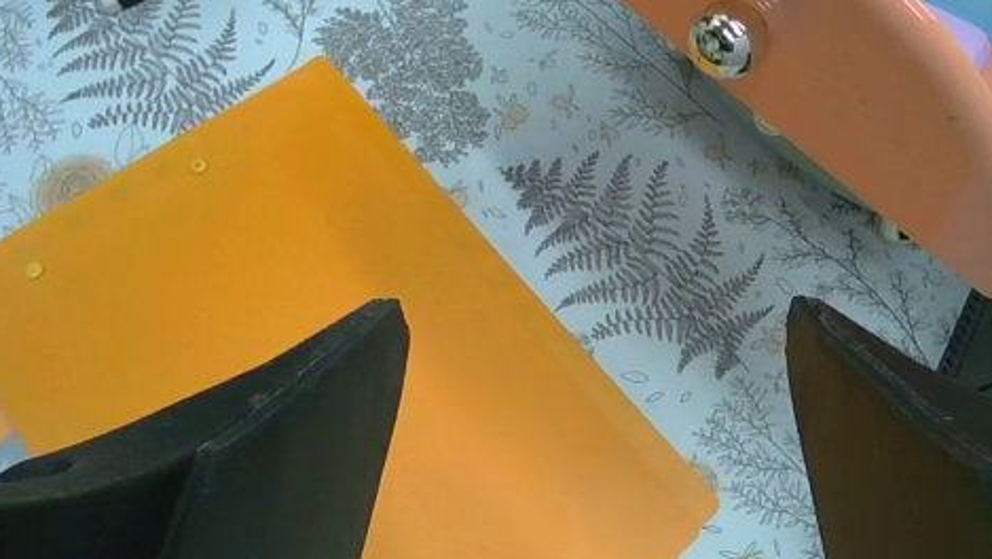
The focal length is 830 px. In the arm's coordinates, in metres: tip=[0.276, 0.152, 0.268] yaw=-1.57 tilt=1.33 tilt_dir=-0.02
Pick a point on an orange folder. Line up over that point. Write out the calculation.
Orange folder: at (538, 505)
Where the gripper would land: (550, 500)
Error right in the image ≈ -0.006 m
Error up in the image ≈ -0.002 m
Image right, in the arm's axes = (cos(yaw), sin(yaw)) = (cos(-1.57), sin(-1.57)) = (0.001, -1.000)
Image up, in the arm's axes = (-sin(yaw), cos(yaw)) = (1.000, 0.001)
Move = error right * image right + error up * image up = -0.006 * (0.001, -1.000) + (-0.002) * (1.000, 0.001) = (-0.002, 0.006) m
Goal = tip + move = (0.276, 0.152) + (-0.002, 0.006) = (0.274, 0.158) m
Length of the move = sqrt((-0.002)^2 + 0.006^2) = 0.006 m
Already lined up (within 0.02 m)? 0.006 < 0.02, so yes
